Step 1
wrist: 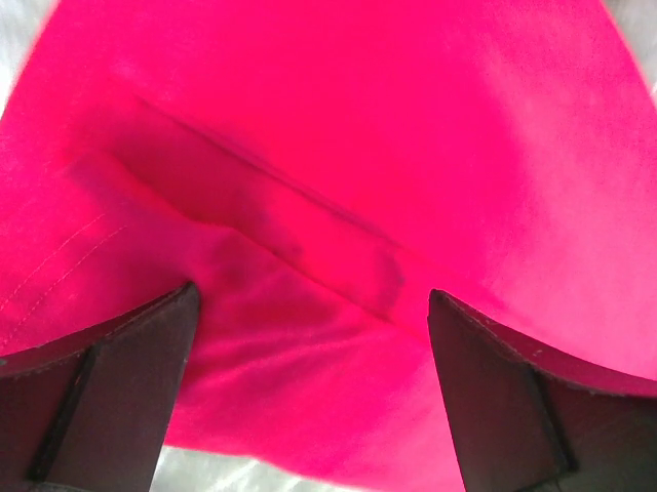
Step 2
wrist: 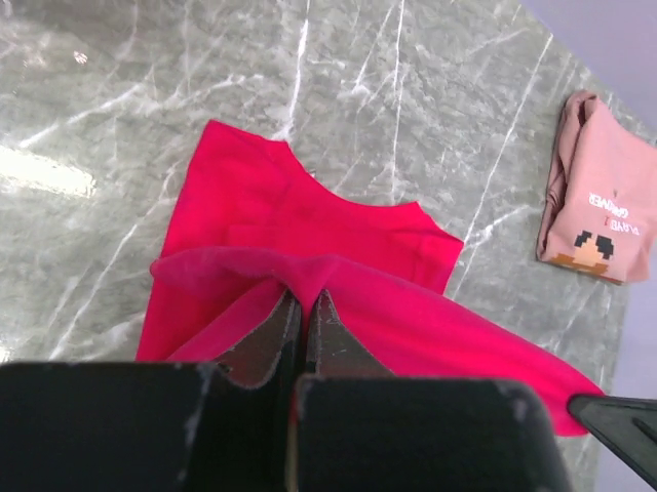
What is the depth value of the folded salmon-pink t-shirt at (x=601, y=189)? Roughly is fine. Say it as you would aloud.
Fifty centimetres

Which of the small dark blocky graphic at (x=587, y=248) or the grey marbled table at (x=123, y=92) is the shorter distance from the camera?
The grey marbled table

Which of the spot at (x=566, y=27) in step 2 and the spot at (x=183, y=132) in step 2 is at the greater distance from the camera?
The spot at (x=566, y=27) in step 2

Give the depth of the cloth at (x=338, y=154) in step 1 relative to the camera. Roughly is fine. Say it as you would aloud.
Fifteen centimetres

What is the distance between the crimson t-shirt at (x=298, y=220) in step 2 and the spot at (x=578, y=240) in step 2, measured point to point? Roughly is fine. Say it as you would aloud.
Thirty-seven centimetres

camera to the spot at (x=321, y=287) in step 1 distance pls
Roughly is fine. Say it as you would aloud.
Seventeen centimetres

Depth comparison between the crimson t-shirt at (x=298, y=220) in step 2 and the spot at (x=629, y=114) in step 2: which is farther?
The spot at (x=629, y=114) in step 2

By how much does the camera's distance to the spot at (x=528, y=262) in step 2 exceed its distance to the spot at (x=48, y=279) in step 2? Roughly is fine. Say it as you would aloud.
Twenty-five centimetres

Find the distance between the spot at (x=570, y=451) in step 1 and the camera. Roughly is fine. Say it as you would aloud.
Six centimetres

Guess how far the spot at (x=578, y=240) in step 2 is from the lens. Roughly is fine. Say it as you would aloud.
Forty-nine centimetres

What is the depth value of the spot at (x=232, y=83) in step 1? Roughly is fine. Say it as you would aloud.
Thirteen centimetres

